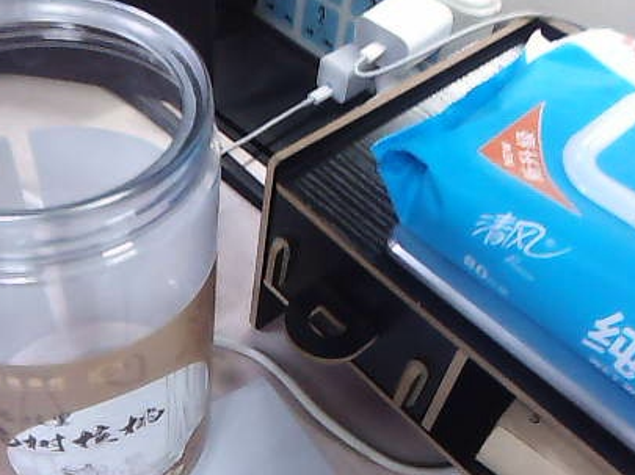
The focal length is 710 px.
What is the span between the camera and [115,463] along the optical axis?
0.241m

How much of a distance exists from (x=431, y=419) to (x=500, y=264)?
0.089 meters

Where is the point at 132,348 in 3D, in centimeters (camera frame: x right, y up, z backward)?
(-5.3, -3.2, -19.9)

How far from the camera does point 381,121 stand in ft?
1.073

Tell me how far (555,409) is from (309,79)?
0.345 metres

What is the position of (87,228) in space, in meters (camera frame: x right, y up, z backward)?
(-0.053, 0.002, -0.162)

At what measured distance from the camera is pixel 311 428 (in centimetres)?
34.9

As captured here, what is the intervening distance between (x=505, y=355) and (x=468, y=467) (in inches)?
2.80

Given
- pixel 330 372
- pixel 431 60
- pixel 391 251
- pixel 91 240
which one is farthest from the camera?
pixel 431 60

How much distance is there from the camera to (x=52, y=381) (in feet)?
0.640

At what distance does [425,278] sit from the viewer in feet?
0.888

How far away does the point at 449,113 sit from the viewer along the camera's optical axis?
0.887 ft

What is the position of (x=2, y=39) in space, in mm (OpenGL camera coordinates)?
(-92, 57, -205)

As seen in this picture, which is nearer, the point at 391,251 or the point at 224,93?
the point at 391,251

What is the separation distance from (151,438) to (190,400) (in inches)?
0.74

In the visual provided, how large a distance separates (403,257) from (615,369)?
82 mm

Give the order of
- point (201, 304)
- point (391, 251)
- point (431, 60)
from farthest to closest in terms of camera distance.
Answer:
point (431, 60)
point (391, 251)
point (201, 304)

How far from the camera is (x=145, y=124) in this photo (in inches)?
8.52

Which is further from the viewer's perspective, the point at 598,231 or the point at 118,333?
the point at 598,231

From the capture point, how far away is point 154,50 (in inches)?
8.05

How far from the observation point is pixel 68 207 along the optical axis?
0.157 m

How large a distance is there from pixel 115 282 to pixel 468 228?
124 mm

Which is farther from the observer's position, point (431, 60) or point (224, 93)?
point (224, 93)
